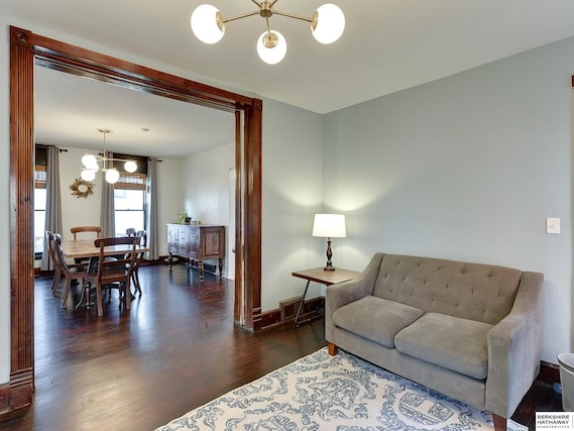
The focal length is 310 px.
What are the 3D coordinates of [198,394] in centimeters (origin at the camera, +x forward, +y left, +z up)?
(219, 63, -127)

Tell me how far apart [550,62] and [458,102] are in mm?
655

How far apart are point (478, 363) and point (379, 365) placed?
0.75 meters

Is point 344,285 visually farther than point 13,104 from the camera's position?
Yes

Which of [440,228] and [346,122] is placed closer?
[440,228]

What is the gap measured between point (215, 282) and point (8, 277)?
12.3ft

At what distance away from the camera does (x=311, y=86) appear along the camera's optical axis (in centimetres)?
313

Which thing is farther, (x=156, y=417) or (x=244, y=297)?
(x=244, y=297)

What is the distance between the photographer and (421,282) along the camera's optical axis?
280cm

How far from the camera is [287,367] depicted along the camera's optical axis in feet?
8.34

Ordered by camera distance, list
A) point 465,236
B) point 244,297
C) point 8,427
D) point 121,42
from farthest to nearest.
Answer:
point 244,297, point 465,236, point 121,42, point 8,427

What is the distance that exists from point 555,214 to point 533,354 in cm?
103

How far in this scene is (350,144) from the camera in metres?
3.72

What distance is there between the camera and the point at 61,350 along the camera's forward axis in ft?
9.31

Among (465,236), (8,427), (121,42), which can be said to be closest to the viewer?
(8,427)

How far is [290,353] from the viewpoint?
9.25 ft

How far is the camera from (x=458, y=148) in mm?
2834

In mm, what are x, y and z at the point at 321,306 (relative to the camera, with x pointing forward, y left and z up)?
(3983, -441, -1170)

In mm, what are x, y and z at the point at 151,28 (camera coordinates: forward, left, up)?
(2142, 939, 1295)

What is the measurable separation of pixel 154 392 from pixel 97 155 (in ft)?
19.9

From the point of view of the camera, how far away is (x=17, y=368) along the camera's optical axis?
2.04 meters

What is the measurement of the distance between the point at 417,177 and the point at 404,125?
0.56 m

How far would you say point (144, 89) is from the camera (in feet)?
8.98
